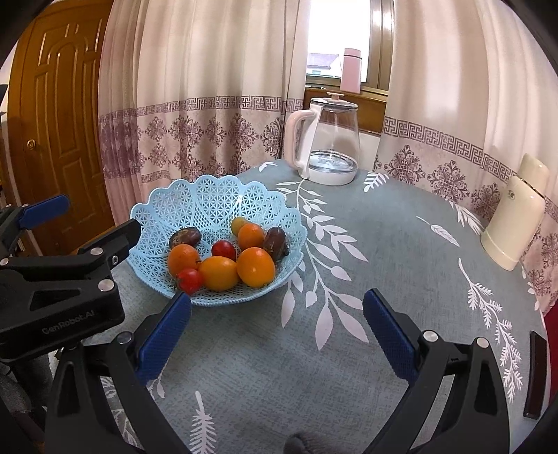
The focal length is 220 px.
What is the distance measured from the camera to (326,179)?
47.1 cm

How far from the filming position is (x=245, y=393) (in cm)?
14.0

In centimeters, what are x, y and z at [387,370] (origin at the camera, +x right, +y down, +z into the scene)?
(10.7, 13.7, 15.6)

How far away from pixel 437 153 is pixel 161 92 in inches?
48.07

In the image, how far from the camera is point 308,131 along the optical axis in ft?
1.391

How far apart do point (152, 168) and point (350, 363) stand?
4.312 ft

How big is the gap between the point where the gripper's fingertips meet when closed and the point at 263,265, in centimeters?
8.0

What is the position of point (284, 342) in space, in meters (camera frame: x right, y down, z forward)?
(0.007, 0.107, 0.185)

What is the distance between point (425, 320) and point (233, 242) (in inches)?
10.76

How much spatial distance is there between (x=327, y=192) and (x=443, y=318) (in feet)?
1.059

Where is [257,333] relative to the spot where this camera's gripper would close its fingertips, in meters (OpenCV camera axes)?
(-0.020, 0.063, 0.061)

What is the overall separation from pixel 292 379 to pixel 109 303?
157 millimetres

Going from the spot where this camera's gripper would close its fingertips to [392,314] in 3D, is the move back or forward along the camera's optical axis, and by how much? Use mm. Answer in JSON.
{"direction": "back", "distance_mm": 47}

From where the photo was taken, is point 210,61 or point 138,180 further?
point 138,180

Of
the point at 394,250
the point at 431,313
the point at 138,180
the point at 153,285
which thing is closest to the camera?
the point at 153,285

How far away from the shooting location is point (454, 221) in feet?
1.258

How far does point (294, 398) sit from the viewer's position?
138 millimetres

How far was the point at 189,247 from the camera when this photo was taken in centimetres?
22.4

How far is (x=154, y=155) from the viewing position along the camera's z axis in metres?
1.048

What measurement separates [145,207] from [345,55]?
2.286 ft

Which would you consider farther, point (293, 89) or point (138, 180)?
point (138, 180)

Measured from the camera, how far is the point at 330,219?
0.355m

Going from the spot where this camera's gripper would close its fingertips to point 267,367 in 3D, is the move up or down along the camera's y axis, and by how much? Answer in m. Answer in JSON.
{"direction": "down", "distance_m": 0.084}

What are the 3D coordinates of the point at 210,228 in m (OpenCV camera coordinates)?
(-0.099, -0.002, 0.306)

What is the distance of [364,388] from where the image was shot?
5.62 inches

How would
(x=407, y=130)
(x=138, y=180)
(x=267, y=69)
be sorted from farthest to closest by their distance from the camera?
(x=138, y=180) → (x=267, y=69) → (x=407, y=130)
